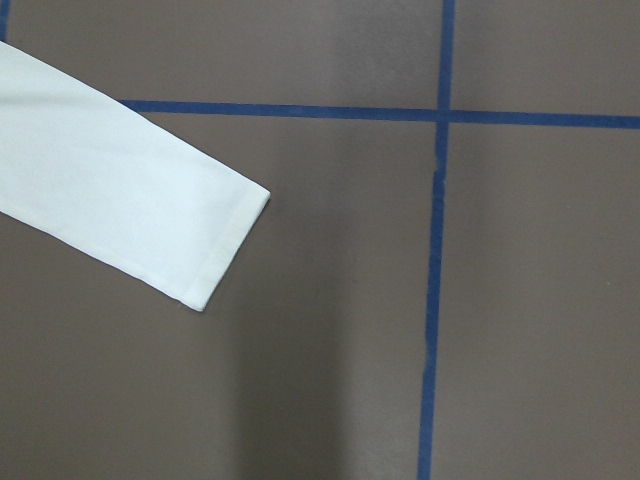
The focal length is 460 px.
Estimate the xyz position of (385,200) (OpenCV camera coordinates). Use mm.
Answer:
(52, -31, 374)

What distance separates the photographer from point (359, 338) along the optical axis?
369 millimetres

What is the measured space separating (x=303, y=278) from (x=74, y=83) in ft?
0.881

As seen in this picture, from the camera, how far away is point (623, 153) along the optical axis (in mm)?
356

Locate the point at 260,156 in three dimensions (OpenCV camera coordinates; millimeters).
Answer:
(-51, -69, 387)

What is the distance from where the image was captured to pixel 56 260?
0.401 metres

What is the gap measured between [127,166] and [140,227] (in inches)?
2.15

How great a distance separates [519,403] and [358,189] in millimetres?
207

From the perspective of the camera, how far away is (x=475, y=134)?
369 mm

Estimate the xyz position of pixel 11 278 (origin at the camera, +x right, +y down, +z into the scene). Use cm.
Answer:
(-27.2, 3.5, 40.5)

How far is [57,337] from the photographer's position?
1.300ft

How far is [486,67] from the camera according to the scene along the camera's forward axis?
0.371 m

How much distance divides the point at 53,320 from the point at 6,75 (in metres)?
0.227

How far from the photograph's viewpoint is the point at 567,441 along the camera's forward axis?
348mm

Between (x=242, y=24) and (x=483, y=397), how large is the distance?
0.364 metres

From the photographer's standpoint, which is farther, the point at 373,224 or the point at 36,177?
the point at 36,177

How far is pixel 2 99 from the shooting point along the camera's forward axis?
0.417 meters

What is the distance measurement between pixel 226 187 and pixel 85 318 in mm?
165

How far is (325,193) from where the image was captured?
1.245ft

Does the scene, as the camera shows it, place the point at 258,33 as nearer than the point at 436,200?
No

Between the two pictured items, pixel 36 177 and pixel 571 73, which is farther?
pixel 36 177
